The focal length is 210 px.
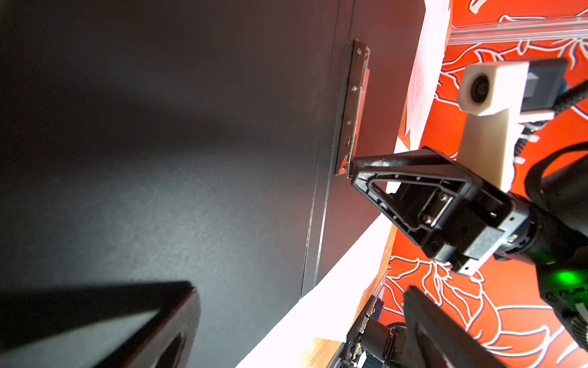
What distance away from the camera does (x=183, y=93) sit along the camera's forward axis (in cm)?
7.1

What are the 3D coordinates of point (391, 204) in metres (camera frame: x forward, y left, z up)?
(0.189, -0.088, -0.017)

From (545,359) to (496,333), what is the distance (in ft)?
0.340

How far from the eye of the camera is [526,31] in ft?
1.794

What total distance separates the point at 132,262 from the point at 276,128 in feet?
0.254

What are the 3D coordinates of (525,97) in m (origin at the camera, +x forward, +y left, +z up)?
(0.142, -0.162, 0.057)

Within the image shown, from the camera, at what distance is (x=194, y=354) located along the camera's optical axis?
0.348 ft

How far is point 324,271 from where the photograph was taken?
0.225 meters

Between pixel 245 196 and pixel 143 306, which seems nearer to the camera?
pixel 143 306

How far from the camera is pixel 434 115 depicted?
68.3 centimetres

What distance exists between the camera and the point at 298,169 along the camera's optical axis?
134 mm

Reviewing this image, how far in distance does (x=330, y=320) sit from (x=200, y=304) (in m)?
0.240

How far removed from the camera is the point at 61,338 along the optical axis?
0.063m

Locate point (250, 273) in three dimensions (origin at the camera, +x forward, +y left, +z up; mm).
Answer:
(125, 25, -48)

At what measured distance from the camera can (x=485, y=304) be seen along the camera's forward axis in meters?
0.628

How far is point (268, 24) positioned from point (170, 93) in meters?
0.051

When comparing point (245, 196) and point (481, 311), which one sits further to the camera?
point (481, 311)

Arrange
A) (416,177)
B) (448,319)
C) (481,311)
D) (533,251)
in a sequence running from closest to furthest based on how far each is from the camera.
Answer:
(448,319)
(416,177)
(533,251)
(481,311)

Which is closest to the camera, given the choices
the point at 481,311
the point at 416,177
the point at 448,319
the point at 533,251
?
the point at 448,319

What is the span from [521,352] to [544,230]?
70.3 centimetres

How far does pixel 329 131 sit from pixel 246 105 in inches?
3.06

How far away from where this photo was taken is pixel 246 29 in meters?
0.081
